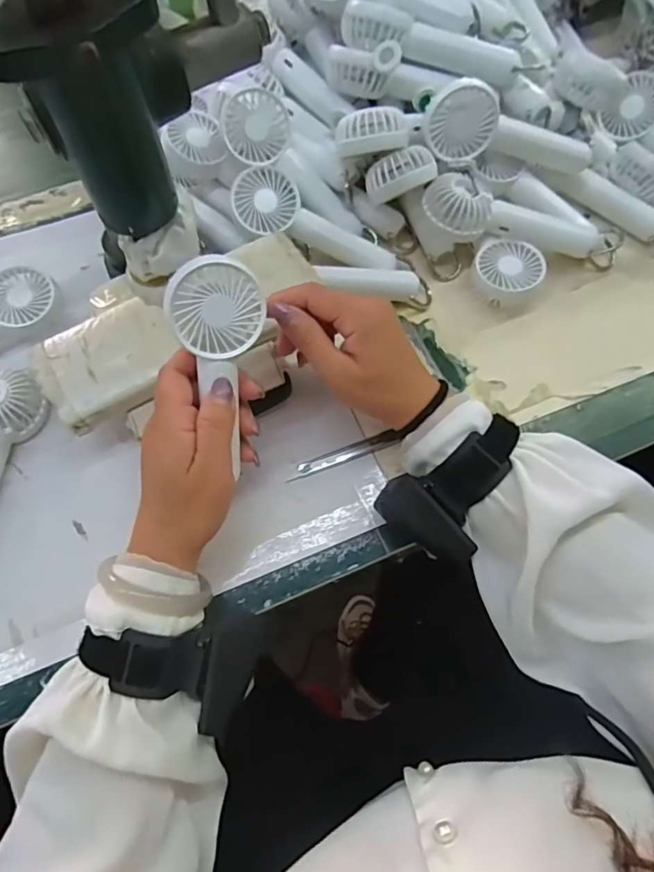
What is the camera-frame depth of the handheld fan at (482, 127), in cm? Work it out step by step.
Edge pixels: (442, 90), (580, 172)
Physical span across the view: about 13.2 cm
Span in pixels = sqrt((580 - 442)^2 + (172 - 90)^2) = 161 px
Focal length: about 530 px
Distance = focal length * physical span / span in pixels = 530 * 13.2 / 161 = 43.5 cm
